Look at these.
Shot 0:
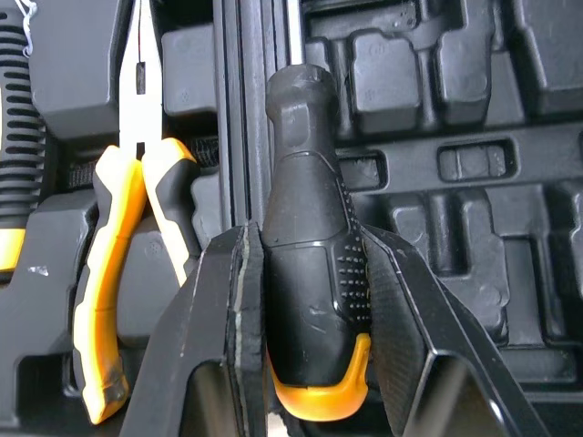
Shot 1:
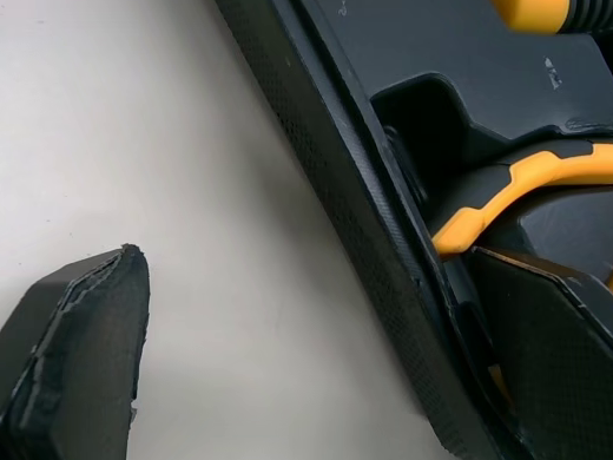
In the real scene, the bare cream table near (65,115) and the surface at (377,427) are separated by 10.1 cm, point to point.
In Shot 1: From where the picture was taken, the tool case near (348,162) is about 9.0 cm away.
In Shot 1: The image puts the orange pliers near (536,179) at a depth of 10.5 cm.
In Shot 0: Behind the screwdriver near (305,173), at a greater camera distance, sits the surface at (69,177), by 6.2 cm.
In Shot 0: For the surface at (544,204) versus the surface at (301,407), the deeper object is the surface at (544,204).
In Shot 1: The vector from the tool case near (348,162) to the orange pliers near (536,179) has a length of 4.6 cm.
